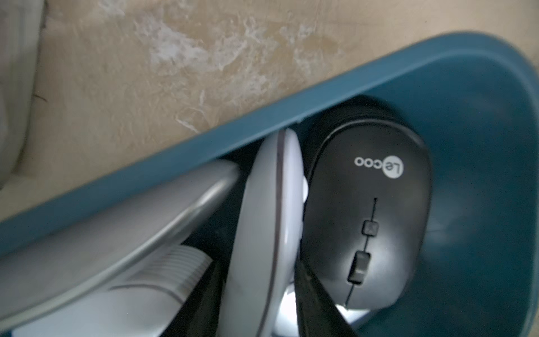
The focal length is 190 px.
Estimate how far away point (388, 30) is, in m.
0.109
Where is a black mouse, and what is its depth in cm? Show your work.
Pixel: (367, 204)
Opposite edges: (359, 309), (374, 107)
Size in pixels = sqrt((374 - 359)^2 + (309 - 107)^2) = 203 px
Physical size: about 9.5 cm
Distance = focal length * physical size / size in pixels = 190 * 9.5 / 203 = 8.9 cm
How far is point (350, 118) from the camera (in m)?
0.094
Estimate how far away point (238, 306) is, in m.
0.072
